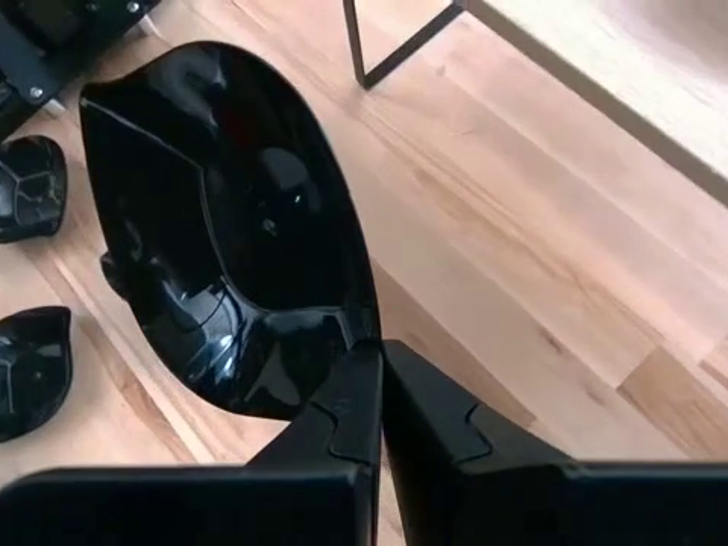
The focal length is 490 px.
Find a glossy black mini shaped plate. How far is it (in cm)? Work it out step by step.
Pixel: (14, 379)
Edge pixels: (13, 314), (13, 437)
Size in the image = 437 - 314 = 123 px
True size: about 8.4 cm
Distance from the camera = focal length * true size / size in the image = 490 * 8.4 / 123 = 33.5 cm
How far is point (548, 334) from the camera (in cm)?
30.3
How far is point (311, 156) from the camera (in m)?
0.120
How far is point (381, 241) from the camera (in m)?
0.338
